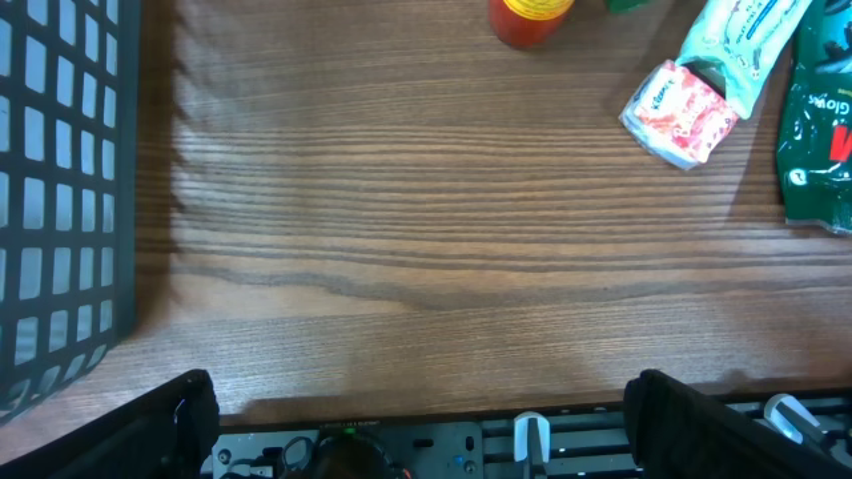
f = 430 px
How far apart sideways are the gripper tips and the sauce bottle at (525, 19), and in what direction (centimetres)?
right by 6.9
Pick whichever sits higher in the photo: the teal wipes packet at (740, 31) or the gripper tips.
the teal wipes packet at (740, 31)
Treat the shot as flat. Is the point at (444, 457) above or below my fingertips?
below
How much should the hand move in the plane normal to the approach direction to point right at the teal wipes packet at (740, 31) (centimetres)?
right by 24.4, up by 7.2
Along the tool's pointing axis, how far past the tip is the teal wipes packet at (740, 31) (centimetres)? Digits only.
30.1
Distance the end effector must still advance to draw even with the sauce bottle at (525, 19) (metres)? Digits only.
0.271
